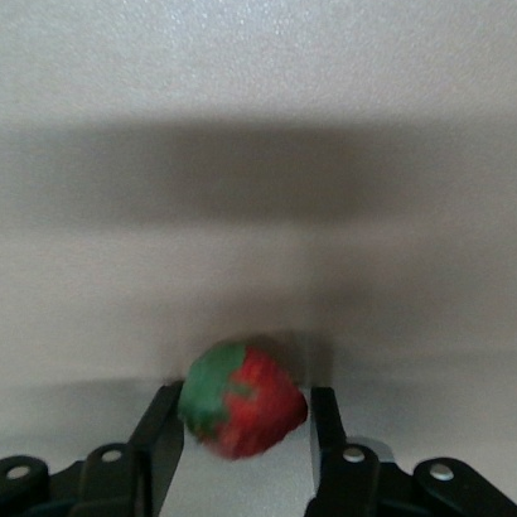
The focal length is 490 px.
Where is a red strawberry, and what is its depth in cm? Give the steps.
Position in the image: (240, 406)
Edges: (201, 357), (273, 444)
Span in the image = sqrt((273 - 201)^2 + (444 - 357)^2) = 113 px
True span: about 3.1 cm
Depth = focal length * true span / span in the image = 490 * 3.1 / 113 = 13.4 cm
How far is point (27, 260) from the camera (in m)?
0.139
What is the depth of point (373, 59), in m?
0.125
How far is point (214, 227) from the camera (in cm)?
13.7
